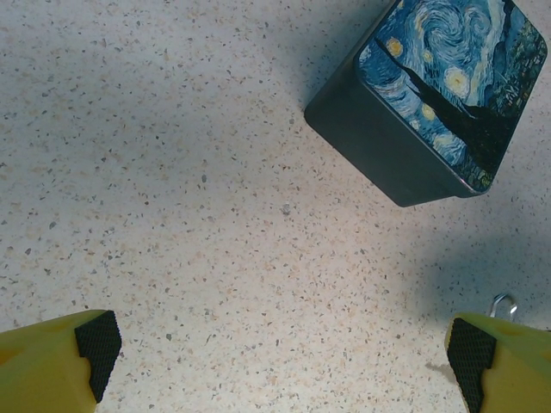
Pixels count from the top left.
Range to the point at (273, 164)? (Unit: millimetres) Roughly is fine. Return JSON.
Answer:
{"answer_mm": 254}
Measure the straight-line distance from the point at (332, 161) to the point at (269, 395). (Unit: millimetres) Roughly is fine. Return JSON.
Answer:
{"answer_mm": 179}
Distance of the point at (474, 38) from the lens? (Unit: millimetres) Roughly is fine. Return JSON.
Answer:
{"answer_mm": 245}
